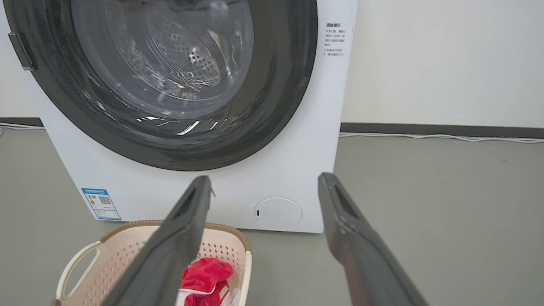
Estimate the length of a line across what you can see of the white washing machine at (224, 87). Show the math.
Actual size ≈ 61.3 cm
Edge pixels: (26, 87), (344, 87)
Size in pixels = 344 - 26 = 318 px
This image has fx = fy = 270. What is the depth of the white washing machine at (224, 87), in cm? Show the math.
Depth = focal length * actual size / size in pixels = 270 * 61.3 / 318 = 52.0 cm
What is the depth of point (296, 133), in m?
0.535
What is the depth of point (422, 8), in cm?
85.5
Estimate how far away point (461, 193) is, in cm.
80.3
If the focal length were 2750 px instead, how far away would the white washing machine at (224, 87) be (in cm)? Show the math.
Depth = focal length * actual size / size in pixels = 2750 * 61.3 / 318 = 530.1 cm
